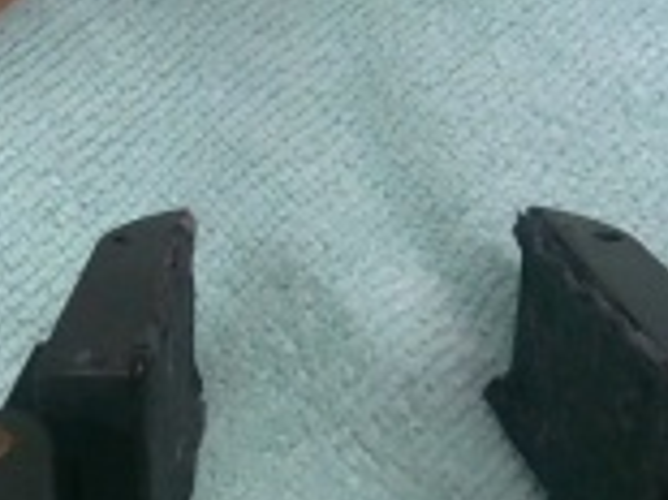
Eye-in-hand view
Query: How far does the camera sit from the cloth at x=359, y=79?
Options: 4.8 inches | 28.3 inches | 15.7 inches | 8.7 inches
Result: 4.8 inches
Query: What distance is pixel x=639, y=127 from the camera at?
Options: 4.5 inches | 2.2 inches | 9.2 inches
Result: 4.5 inches
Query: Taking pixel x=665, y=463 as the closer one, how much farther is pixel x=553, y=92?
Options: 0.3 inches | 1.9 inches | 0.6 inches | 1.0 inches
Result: 1.9 inches
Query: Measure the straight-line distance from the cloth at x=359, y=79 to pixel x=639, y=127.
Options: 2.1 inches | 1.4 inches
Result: 1.4 inches
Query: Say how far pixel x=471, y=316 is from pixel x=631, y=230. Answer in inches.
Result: 0.8 inches
